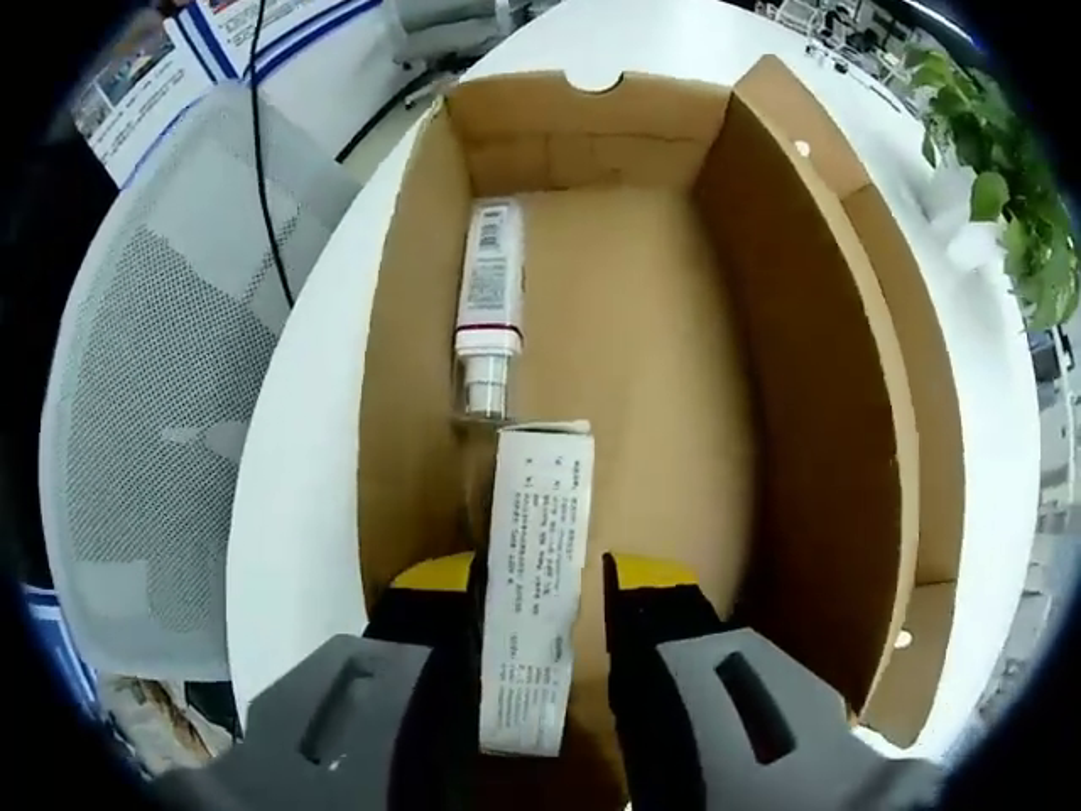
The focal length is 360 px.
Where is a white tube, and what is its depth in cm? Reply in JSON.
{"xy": [490, 299], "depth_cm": 14.7}
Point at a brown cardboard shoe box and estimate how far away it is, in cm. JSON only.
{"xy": [715, 271], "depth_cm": 17.3}
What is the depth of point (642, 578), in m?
0.087
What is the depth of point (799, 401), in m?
0.119
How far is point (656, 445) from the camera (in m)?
0.155
